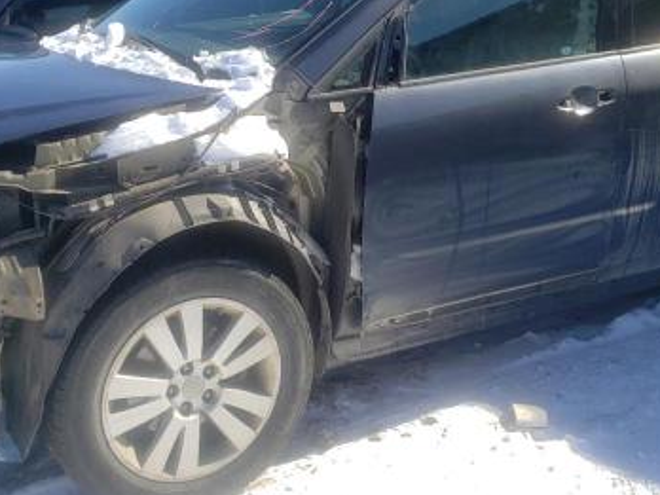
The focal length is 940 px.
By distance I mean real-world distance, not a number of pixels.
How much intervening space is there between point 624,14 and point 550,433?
1521 millimetres

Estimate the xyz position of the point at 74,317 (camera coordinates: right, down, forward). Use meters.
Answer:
(-0.66, 0.18, 2.44)

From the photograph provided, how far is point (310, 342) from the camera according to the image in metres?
2.89

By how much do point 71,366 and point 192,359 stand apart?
1.13 feet

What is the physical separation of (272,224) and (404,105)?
1.87 ft

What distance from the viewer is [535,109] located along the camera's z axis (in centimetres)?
313

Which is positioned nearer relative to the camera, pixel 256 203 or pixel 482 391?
pixel 256 203

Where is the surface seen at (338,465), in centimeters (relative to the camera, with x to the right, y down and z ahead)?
(3, 70, 305)

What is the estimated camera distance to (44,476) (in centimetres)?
300

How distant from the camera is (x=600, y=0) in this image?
333 centimetres

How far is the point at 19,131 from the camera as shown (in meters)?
2.48

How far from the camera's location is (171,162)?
8.49 feet

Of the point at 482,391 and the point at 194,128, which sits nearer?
the point at 194,128

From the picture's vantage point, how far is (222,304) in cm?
268

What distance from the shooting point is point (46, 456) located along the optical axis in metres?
3.15

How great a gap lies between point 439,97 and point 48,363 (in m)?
1.42

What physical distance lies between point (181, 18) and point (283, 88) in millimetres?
948

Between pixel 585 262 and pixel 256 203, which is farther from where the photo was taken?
pixel 585 262

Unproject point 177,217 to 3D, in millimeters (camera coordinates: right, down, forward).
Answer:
(-419, -84, 2564)

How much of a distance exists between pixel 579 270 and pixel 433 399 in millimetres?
717

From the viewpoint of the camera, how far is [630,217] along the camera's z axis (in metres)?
3.49
